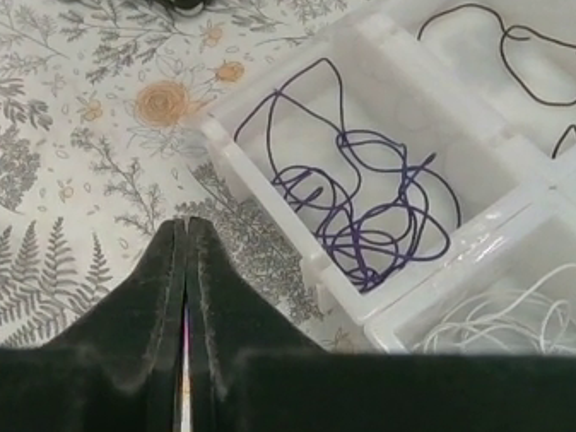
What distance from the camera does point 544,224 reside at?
0.35m

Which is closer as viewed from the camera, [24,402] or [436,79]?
[24,402]

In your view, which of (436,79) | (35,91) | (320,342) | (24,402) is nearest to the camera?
(24,402)

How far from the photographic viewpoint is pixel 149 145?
467mm

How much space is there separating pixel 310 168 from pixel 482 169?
10.9 centimetres

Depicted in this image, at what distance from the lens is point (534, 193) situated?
352mm

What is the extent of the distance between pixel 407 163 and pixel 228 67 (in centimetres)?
15.0

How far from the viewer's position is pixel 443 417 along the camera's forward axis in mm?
35

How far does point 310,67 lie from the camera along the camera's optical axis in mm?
417

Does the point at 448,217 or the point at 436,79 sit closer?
the point at 436,79

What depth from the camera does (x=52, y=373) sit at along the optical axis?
34 mm

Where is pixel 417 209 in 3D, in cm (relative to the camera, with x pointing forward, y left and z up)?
(42.3, -7.7, 0.5)

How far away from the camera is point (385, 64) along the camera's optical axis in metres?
0.39

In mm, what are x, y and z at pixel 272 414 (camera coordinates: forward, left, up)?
(34, 1, -10)

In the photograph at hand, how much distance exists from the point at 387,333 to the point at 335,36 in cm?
19.6

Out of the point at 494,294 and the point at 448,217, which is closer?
the point at 494,294

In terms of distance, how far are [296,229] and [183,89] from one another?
18.4cm

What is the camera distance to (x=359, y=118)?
1.497 ft

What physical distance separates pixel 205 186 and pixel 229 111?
0.190ft

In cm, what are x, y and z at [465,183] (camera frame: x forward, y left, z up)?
(39.6, -9.9, 1.9)

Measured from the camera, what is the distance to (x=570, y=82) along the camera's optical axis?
1.511 feet

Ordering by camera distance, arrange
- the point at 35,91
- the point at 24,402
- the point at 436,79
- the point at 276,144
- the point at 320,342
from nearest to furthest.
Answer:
1. the point at 24,402
2. the point at 436,79
3. the point at 320,342
4. the point at 276,144
5. the point at 35,91

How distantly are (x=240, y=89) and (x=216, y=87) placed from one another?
58 millimetres
